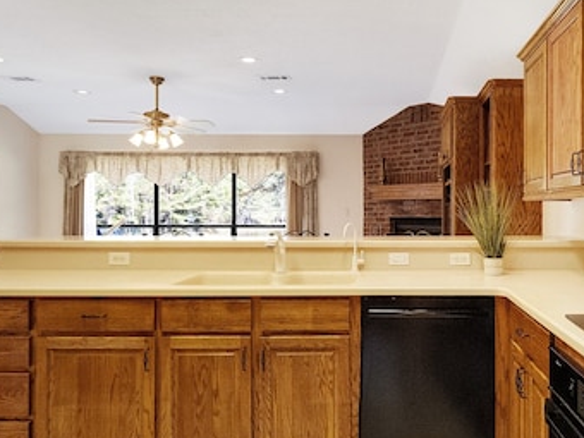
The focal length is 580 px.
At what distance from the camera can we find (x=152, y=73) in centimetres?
608

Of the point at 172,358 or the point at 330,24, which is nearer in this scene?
the point at 172,358

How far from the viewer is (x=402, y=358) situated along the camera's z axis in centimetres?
234

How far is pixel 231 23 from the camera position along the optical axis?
4.49 m

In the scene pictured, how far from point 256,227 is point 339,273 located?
19.5ft

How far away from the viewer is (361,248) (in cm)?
302

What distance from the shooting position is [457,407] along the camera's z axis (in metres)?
2.29

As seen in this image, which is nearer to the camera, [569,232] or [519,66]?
[569,232]

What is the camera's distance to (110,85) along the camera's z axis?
21.9 feet

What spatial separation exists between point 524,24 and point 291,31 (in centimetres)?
189

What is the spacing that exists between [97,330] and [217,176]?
6423 mm

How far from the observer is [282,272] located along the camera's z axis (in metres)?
3.00

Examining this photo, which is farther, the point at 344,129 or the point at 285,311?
the point at 344,129

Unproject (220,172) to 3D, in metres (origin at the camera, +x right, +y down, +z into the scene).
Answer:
(-1.00, -0.67, 8.87)

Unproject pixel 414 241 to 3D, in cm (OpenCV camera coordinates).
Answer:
(66, 12, 302)

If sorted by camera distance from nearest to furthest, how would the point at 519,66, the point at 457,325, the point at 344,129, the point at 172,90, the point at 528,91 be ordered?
the point at 457,325
the point at 528,91
the point at 519,66
the point at 172,90
the point at 344,129

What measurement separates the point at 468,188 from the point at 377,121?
3.29 meters

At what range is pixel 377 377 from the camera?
2.36 metres

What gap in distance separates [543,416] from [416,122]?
19.3ft

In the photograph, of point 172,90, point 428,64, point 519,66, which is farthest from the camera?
point 172,90

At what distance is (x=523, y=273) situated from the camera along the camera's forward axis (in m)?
2.68

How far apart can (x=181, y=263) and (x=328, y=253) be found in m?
0.78

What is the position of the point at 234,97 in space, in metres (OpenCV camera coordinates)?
(-0.62, -1.39, 6.94)
